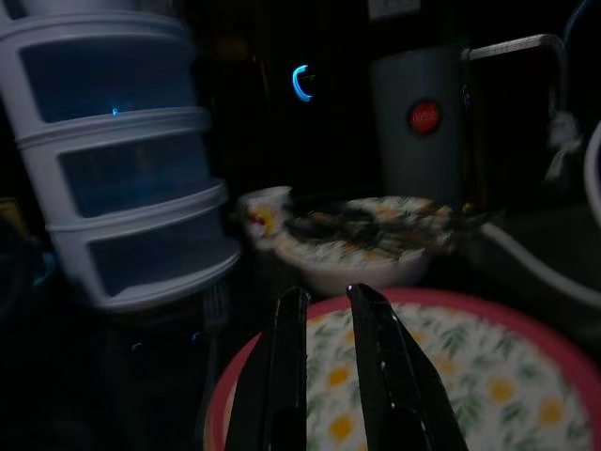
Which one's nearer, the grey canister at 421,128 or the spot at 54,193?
the spot at 54,193
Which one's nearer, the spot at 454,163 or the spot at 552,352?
the spot at 552,352
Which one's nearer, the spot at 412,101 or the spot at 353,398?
the spot at 353,398
